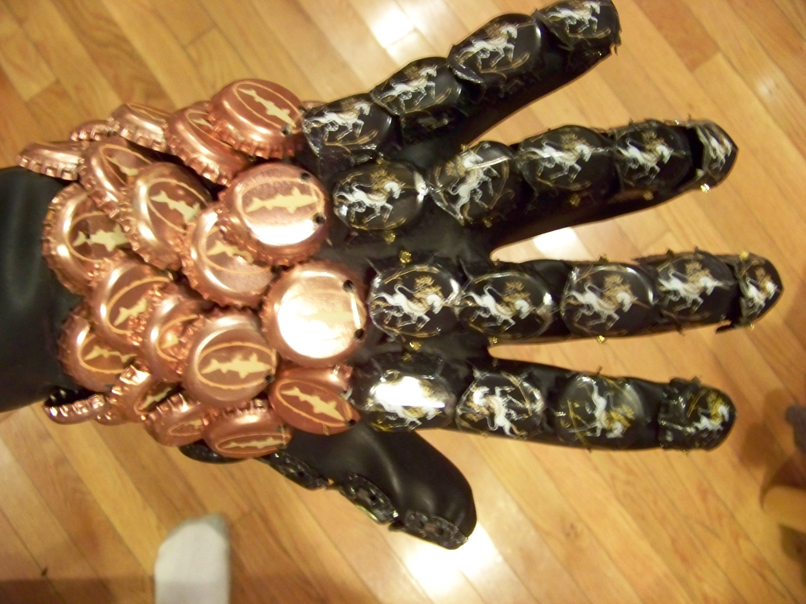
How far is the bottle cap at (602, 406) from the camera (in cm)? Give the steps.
Opposite edges: (553, 418), (650, 418)
Real size ≈ 2.9 cm
Apparent size = 650 - 553 = 97 px
Focal length ≈ 840 px
Distance from the camera = focal length * real size / apparent size = 840 * 2.9 / 97 = 25.1 cm
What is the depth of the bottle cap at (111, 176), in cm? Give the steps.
Opposite edges: (143, 147), (99, 207)
Real size ≈ 2.2 cm
Apparent size = sqrt((143 - 99)^2 + (207 - 147)^2) = 74 px
Distance from the camera = focal length * real size / apparent size = 840 * 2.2 / 74 = 25.0 cm
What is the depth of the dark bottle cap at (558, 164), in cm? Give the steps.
Opposite edges: (516, 159), (612, 159)
Real size ≈ 2.8 cm
Apparent size = 612 - 516 = 96 px
Distance from the camera = focal length * real size / apparent size = 840 * 2.8 / 96 = 24.5 cm
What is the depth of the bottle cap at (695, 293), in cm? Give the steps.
Opposite edges: (656, 286), (737, 286)
Real size ≈ 2.4 cm
Apparent size = 737 - 656 = 81 px
Distance from the camera = focal length * real size / apparent size = 840 * 2.4 / 81 = 24.9 cm
